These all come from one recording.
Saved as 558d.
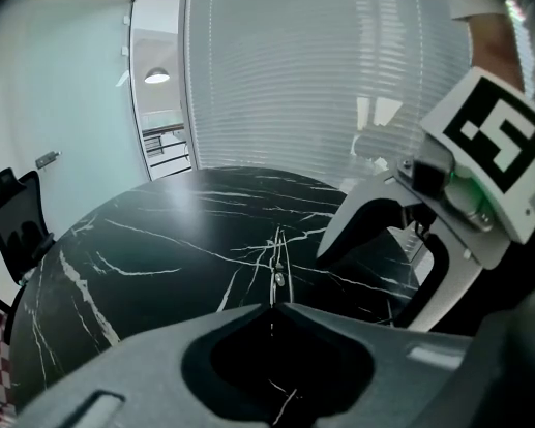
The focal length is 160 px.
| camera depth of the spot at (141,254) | 0.206 m |
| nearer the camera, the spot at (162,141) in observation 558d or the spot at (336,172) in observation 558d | The spot at (336,172) in observation 558d |
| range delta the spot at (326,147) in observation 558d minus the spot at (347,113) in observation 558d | 0.082 m |
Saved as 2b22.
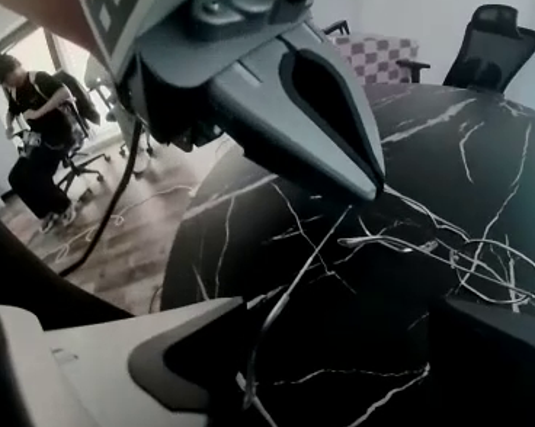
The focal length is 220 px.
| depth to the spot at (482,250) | 0.115 m |
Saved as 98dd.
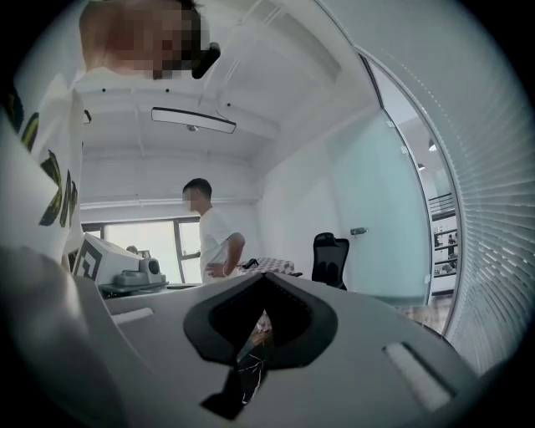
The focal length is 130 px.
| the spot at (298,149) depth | 2.143 m |
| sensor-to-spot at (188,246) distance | 2.648 m |
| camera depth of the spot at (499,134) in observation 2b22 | 0.203 m |
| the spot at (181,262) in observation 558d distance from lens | 0.194 m |
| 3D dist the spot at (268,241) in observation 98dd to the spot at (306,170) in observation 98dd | 1.817 m |
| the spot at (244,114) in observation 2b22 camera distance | 0.105 m |
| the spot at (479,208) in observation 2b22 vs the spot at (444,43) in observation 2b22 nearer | The spot at (479,208) in observation 2b22 |
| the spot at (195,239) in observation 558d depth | 0.237 m |
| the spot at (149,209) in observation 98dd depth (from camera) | 2.107 m |
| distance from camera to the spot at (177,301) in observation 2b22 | 0.163 m |
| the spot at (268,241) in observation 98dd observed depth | 2.992 m |
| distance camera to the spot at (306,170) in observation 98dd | 2.030 m |
